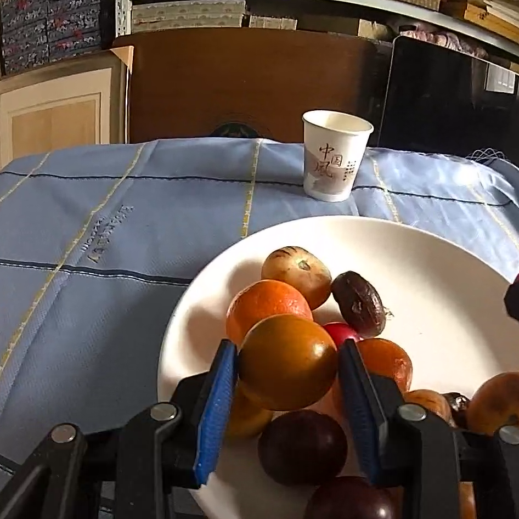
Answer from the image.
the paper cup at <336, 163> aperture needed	0.061 m
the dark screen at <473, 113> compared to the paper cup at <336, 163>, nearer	the paper cup
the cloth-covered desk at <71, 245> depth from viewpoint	0.262 m
